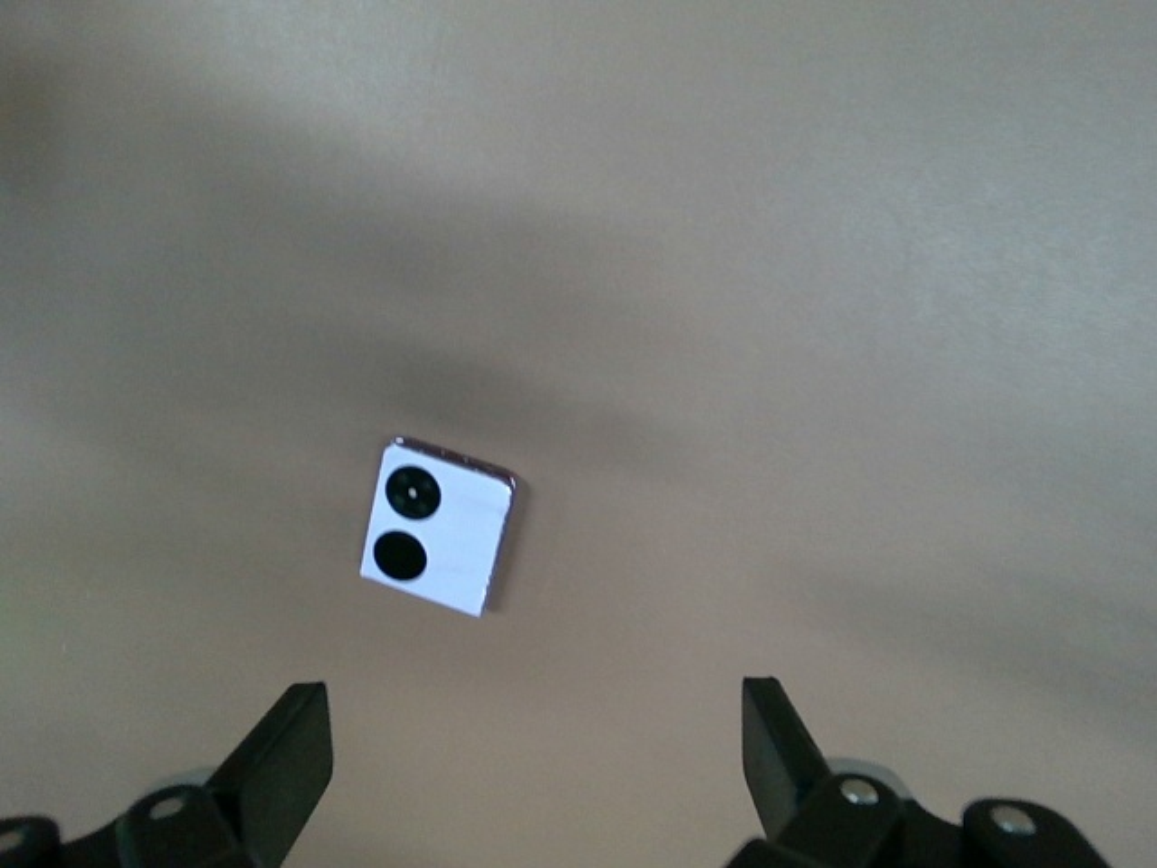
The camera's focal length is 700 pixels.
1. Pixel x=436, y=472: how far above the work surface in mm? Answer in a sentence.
It's 17mm up.
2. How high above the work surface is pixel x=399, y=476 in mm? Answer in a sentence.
Its height is 18mm.
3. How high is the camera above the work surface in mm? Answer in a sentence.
It's 347mm up.
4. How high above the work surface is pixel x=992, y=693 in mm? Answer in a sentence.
Its height is 0mm.
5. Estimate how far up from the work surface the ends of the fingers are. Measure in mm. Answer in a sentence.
I'd estimate 210mm.
